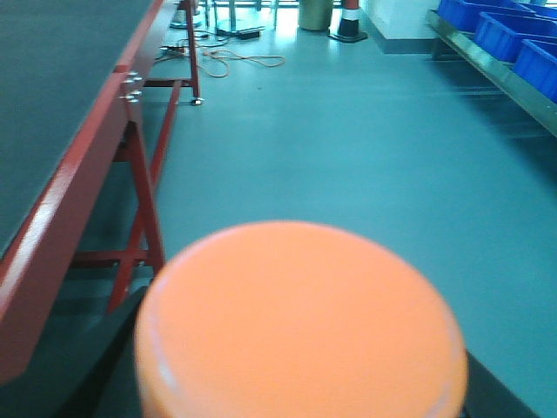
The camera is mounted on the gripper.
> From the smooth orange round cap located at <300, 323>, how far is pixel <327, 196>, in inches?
About 68.1 in.
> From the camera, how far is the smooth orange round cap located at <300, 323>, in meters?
About 0.082 m.
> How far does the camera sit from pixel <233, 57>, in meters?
About 2.888 m.
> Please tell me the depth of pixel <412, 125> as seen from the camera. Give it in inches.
About 88.4 in.
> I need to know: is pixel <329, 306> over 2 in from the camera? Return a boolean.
True
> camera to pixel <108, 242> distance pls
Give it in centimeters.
About 156.9 cm.
